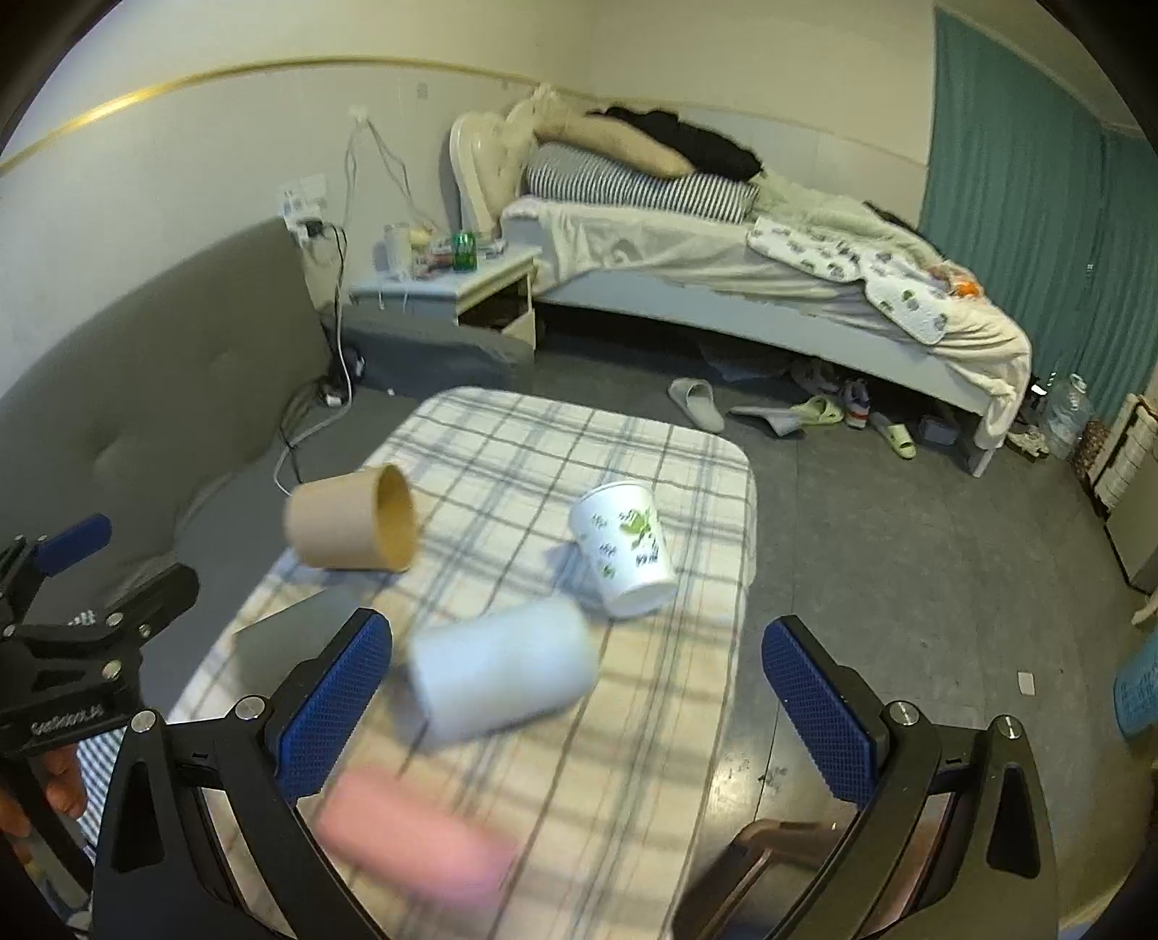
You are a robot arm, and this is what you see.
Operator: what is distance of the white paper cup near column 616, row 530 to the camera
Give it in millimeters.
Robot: About 307mm.
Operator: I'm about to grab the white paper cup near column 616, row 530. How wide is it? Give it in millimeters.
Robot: The white paper cup near column 616, row 530: about 56mm.
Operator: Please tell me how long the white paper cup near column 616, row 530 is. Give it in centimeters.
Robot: close to 9.7cm
